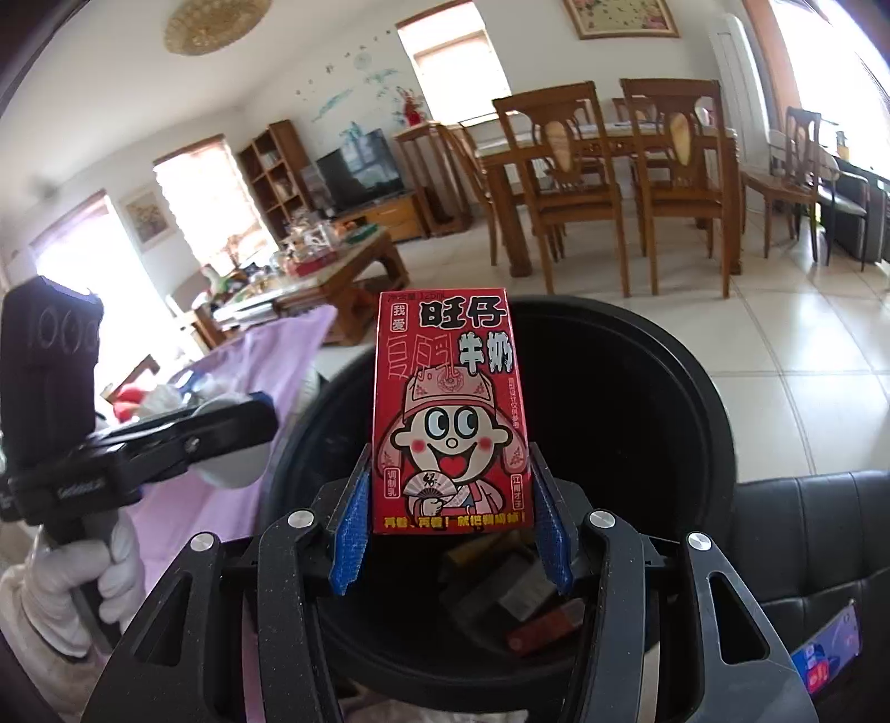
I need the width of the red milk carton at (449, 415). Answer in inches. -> It's about 2.0 in across.
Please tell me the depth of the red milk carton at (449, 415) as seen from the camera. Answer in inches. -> About 4.6 in.
